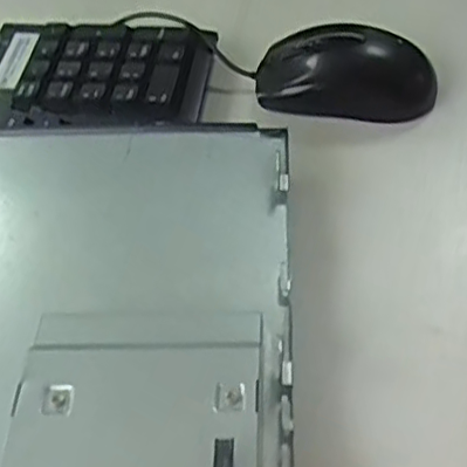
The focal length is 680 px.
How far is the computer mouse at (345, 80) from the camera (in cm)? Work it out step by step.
Endpoints: (258, 65), (437, 83)
True span: about 10.7 cm
Span in pixels = sqrt((437 - 258)^2 + (83 - 65)^2) = 180 px
Depth = focal length * true span / span in pixels = 680 * 10.7 / 180 = 40.4 cm
